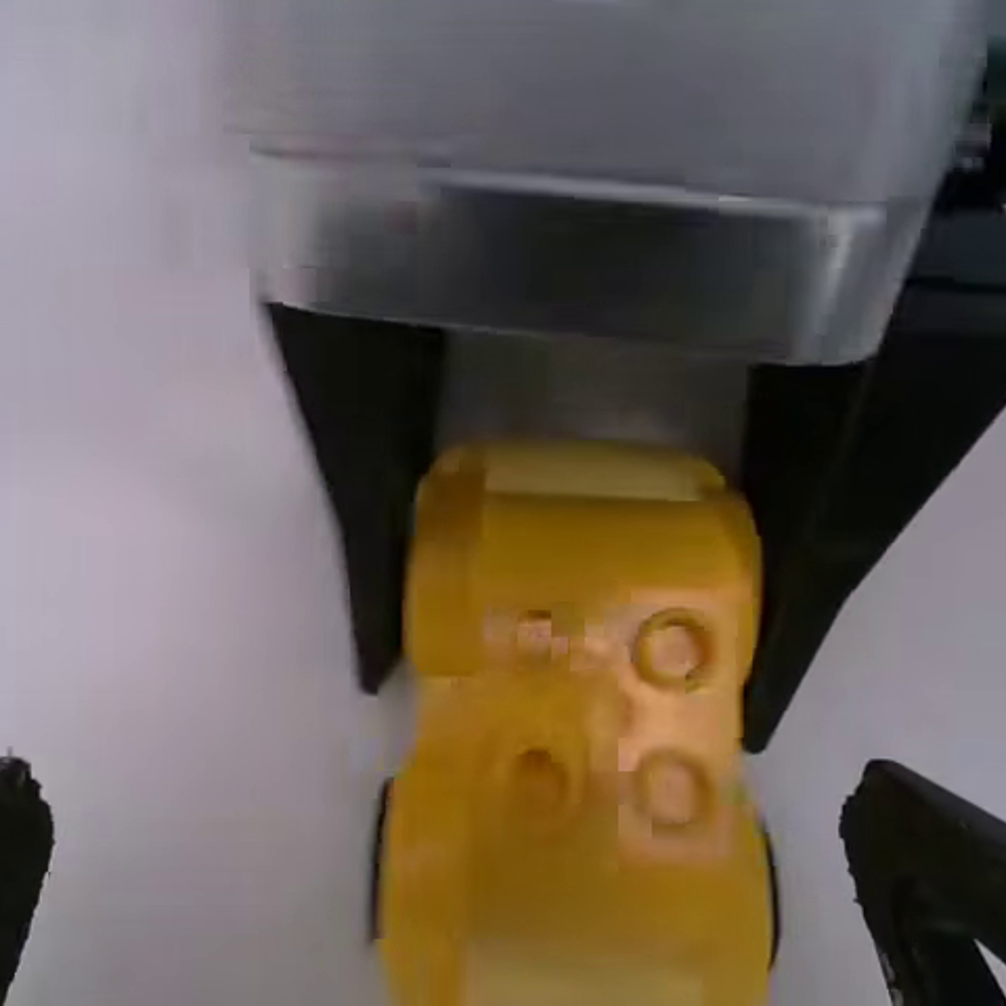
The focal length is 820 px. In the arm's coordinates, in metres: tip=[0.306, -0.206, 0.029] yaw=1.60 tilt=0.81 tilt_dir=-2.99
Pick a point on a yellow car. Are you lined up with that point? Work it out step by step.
Yellow car: at (585, 734)
Where the gripper would land, going straight down: (462, 806)
Error right in the picture ~ 0.018 m
Error up in the picture ~ 0.010 m
Picture right, in the arm's axes = (cos(yaw), sin(yaw)) = (cos(1.60), sin(1.60)) = (-0.029, 1.000)
Picture up, in the arm's axes = (-sin(yaw), cos(yaw)) = (-1.000, -0.029)
Move = error right * picture right + error up * picture up = 0.018 * (-0.029, 1.000) + 0.010 * (-1.000, -0.029) = (-0.011, 0.018) m
New position = tip + move = (0.306, -0.206) + (-0.011, 0.018) = (0.295, -0.188) m
Distance to move = sqrt((-0.011)**2 + 0.018**2) = 0.021 m
Lined up (within 0.02 m)? 0.021 >= 0.02, so no
